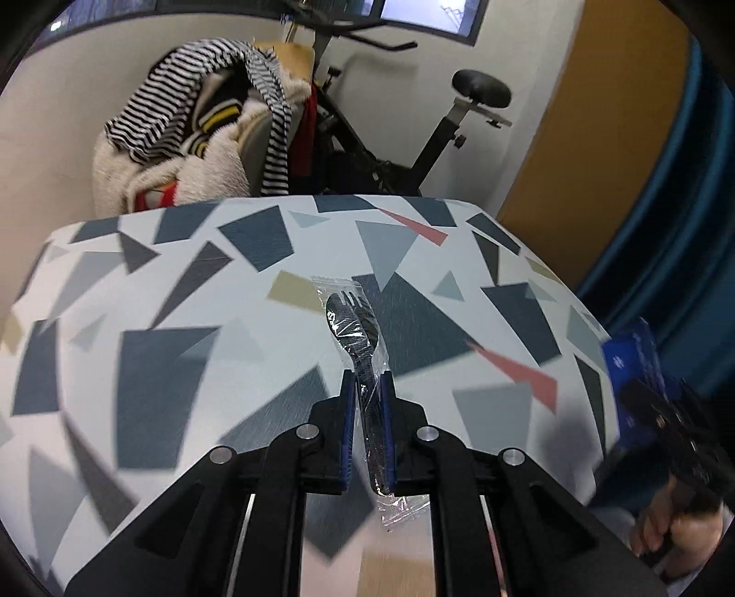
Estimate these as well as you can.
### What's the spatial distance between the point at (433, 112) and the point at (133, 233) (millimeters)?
about 1140 millimeters

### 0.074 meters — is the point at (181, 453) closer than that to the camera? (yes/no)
no

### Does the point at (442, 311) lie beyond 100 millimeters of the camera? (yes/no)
yes

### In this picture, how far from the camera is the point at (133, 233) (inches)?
about 12.4 inches

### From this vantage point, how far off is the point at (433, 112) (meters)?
about 0.953 meters

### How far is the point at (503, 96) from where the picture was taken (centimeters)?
about 63.3 centimeters

